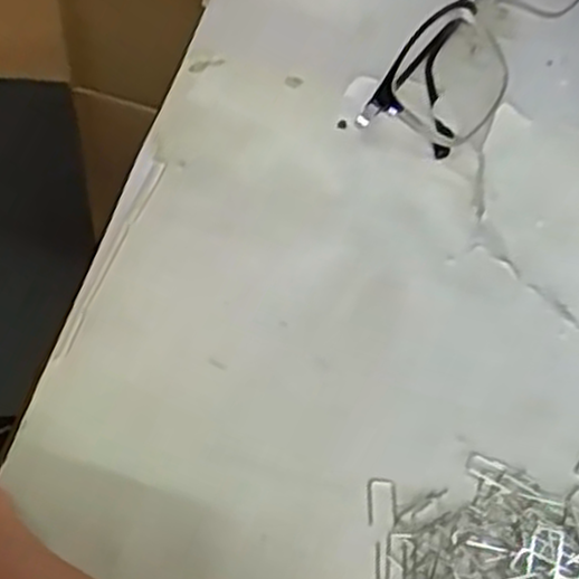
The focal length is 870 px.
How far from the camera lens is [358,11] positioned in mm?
390

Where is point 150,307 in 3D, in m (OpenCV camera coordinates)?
(-0.049, 0.006, 0.304)

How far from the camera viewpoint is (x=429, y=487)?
276 mm

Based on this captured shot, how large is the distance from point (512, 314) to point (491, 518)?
0.244ft

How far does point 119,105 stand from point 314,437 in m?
0.532

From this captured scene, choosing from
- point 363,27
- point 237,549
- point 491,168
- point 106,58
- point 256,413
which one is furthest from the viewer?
point 106,58

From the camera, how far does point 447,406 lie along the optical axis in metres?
0.289

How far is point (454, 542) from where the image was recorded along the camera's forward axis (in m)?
0.265

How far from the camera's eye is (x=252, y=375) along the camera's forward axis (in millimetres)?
292

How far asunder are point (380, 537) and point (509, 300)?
0.098m

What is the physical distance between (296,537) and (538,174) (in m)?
0.170

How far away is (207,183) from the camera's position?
0.332 m

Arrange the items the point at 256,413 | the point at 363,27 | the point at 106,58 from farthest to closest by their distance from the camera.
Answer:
1. the point at 106,58
2. the point at 363,27
3. the point at 256,413

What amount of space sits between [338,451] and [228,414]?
0.037 meters

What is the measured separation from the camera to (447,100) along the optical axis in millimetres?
358

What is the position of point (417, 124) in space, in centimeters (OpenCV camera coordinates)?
(4.6, -6.0, 34.6)

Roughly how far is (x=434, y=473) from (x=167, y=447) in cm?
8.4

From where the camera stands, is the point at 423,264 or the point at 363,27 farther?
the point at 363,27

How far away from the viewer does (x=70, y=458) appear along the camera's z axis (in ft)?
0.883

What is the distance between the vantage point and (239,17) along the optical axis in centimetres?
38.2

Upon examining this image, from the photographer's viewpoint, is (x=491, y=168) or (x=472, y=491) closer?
(x=472, y=491)

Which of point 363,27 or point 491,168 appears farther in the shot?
point 363,27

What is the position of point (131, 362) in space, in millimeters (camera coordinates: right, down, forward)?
(-54, 25, 292)
